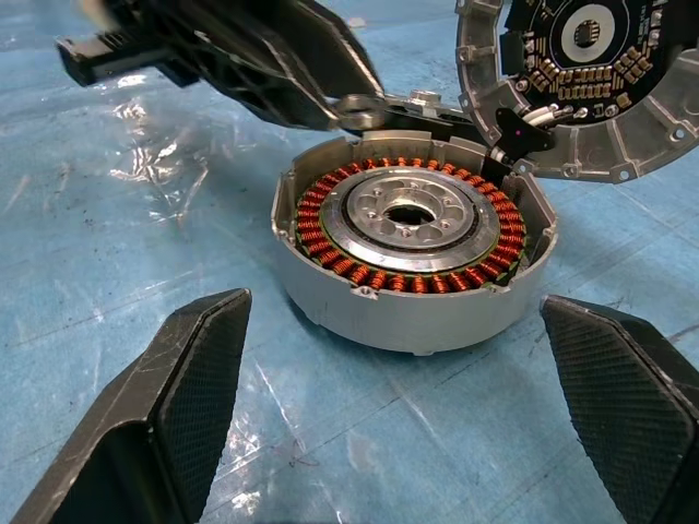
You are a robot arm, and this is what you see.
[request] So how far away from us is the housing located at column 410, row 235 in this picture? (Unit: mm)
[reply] Estimated at 134 mm.
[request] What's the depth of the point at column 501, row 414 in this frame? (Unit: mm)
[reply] I'd say 123 mm.
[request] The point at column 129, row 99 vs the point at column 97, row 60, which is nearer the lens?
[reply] The point at column 97, row 60 is closer to the camera.
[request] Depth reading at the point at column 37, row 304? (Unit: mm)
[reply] Looks like 155 mm.
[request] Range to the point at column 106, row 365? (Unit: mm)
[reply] The point at column 106, row 365 sits about 136 mm away.
